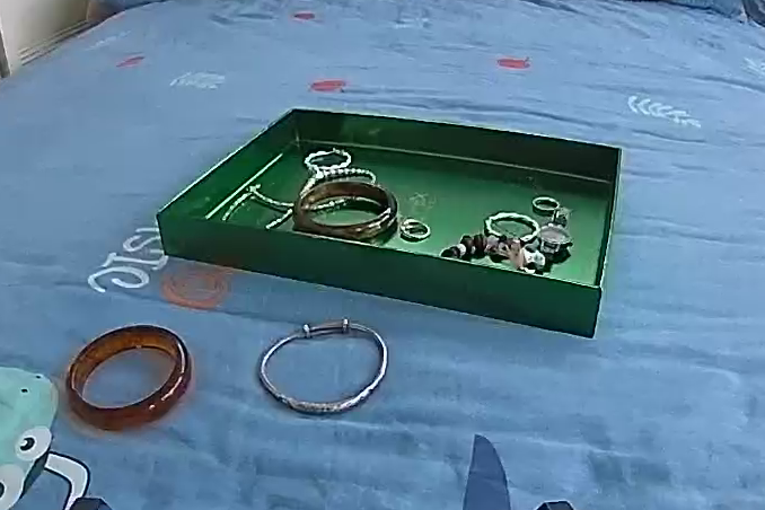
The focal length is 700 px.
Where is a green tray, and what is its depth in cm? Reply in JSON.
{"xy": [386, 283], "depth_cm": 42.5}
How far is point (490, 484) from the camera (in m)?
0.310
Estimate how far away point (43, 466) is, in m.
0.348
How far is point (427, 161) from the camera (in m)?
0.585
